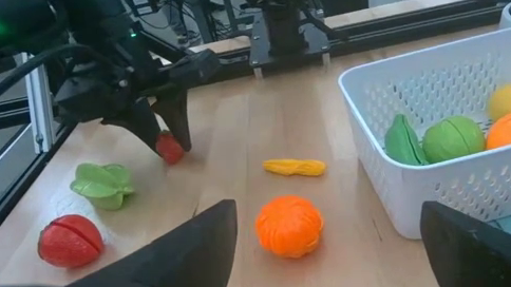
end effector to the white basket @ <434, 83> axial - 10 inches.
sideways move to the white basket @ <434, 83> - 5 inches to the right.
